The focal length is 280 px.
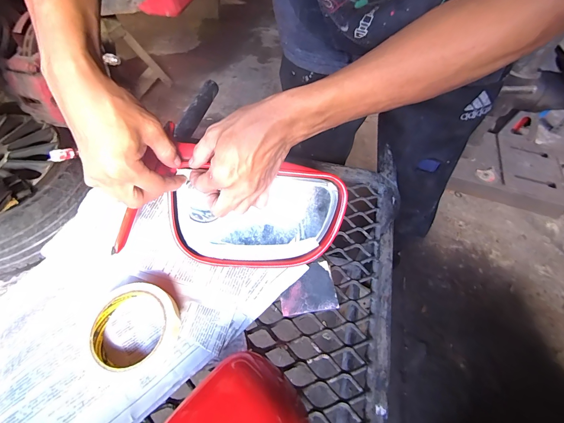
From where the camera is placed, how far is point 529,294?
3.032 feet

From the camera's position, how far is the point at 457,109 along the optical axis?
1.263ft

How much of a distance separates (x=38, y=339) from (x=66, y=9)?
0.340 metres

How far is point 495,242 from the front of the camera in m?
1.037

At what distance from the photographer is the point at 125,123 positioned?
0.230 m

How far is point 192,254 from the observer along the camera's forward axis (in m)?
0.328

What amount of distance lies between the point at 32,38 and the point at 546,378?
4.823 ft

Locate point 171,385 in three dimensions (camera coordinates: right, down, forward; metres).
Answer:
(-0.116, 0.182, 0.297)

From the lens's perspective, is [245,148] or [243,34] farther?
[243,34]

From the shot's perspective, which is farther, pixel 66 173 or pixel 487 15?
pixel 66 173

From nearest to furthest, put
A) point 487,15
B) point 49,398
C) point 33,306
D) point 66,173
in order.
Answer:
point 487,15 < point 49,398 < point 33,306 < point 66,173

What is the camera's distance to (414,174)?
0.461 m

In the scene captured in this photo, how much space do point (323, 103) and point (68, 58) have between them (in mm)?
197

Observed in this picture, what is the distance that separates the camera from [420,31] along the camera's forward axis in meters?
0.215

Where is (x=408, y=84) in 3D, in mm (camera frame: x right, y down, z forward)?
(100, -101, 225)

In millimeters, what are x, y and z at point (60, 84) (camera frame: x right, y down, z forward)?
(-170, -98, 219)

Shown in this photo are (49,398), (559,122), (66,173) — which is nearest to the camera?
(49,398)

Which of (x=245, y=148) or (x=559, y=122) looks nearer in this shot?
(x=245, y=148)

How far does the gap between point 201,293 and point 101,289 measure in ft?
0.413

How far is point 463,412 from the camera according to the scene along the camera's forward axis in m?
0.742

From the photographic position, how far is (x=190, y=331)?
32.3 cm

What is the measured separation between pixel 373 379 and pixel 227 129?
304 millimetres

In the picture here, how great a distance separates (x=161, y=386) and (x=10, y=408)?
0.495 ft
